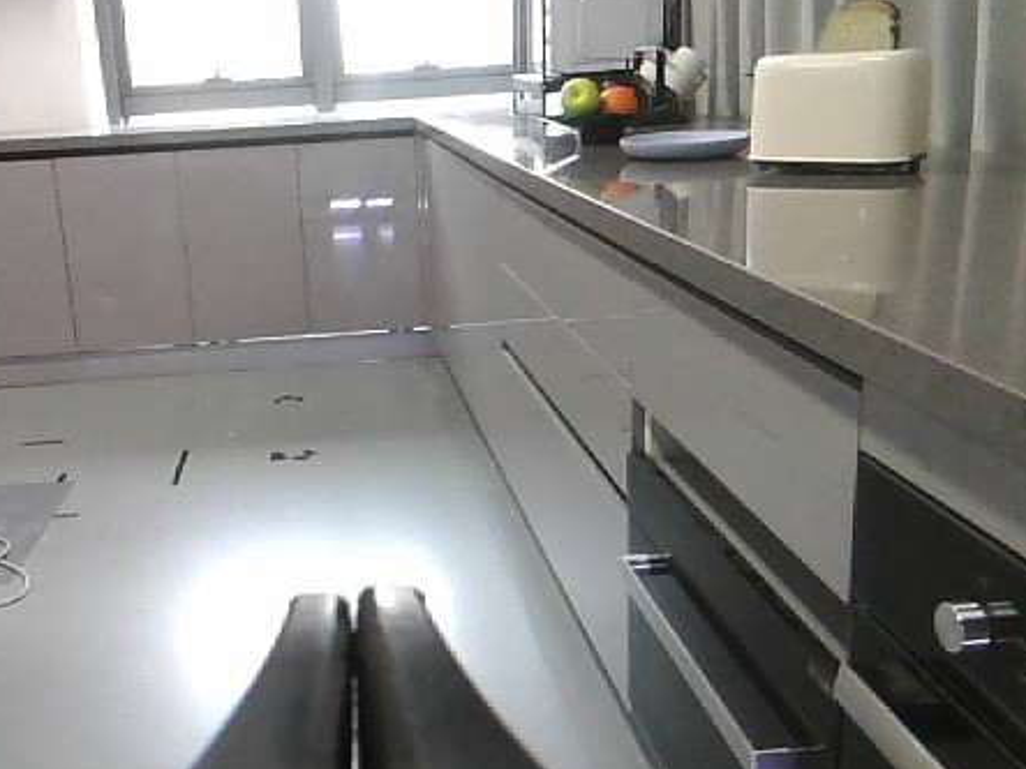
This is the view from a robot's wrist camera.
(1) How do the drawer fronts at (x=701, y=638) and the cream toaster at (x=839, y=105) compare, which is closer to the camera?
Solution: The drawer fronts.
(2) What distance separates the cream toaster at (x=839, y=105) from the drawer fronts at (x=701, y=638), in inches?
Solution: They're about 29in apart.
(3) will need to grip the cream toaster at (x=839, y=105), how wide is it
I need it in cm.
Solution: Probably around 14cm.
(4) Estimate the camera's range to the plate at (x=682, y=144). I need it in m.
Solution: The plate at (x=682, y=144) sits about 1.83m away.
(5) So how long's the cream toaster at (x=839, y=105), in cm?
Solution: I'd put the cream toaster at (x=839, y=105) at 22cm.
